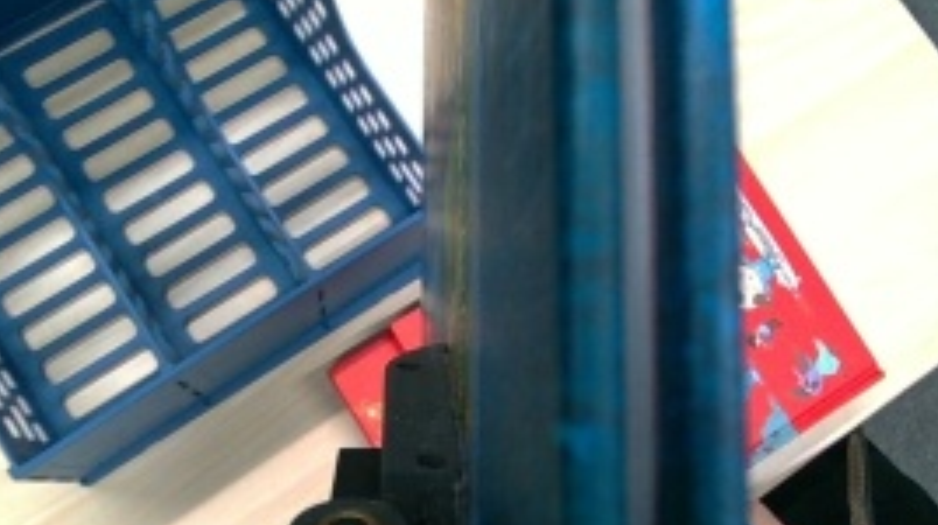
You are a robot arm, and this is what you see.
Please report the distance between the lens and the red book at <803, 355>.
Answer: roughly 17.6 inches
